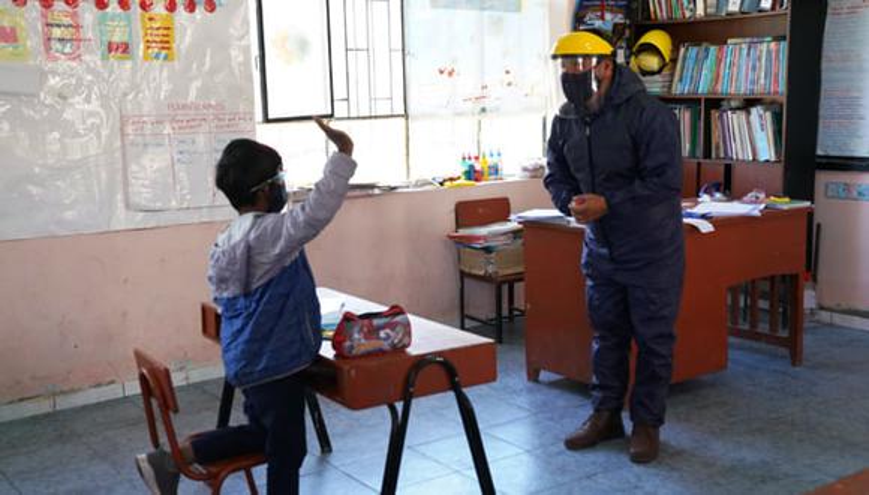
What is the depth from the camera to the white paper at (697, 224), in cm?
442.2
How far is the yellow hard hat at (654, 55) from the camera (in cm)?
628.5
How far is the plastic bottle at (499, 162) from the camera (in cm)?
615.2
